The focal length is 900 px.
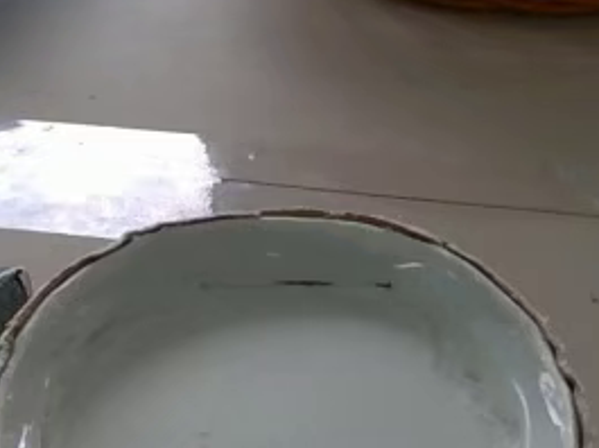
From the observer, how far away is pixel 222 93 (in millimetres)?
277

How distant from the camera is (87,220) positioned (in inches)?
8.74

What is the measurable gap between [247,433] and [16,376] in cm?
2.0

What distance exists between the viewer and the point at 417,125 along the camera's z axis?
0.261 m

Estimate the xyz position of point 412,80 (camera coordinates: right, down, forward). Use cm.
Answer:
(3.6, -4.6, 28.9)

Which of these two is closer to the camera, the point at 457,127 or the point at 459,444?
the point at 459,444

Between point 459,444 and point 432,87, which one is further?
point 432,87

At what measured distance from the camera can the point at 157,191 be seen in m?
0.232

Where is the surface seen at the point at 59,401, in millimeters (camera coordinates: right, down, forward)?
(-19, 14, 72)

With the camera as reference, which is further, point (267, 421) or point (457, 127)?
point (457, 127)

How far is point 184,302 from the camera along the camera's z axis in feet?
0.271

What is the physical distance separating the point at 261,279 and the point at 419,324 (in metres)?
0.015

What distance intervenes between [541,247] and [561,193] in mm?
26

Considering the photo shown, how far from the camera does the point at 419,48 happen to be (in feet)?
1.024

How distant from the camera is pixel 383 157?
0.805ft

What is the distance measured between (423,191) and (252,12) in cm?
13.6

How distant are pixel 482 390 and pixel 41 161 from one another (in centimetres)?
18.8

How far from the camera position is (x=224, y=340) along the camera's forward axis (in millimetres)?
83

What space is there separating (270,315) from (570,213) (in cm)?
15.6

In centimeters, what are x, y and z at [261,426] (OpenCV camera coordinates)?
(-0.3, 1.7, 7.7)

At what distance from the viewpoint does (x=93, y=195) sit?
23.1 cm
